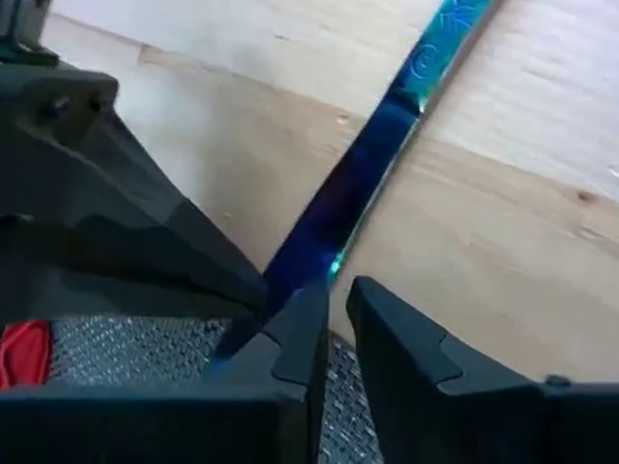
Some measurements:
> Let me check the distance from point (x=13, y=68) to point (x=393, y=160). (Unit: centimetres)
The distance is about 8.5 centimetres.
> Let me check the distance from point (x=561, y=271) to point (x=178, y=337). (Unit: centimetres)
The distance is about 12.3 centimetres.
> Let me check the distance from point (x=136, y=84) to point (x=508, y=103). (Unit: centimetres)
The distance is about 13.8 centimetres.
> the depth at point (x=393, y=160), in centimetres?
The depth is 10.3 centimetres.
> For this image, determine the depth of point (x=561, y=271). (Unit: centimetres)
That's 8.3 centimetres.
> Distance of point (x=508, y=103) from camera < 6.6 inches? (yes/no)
yes
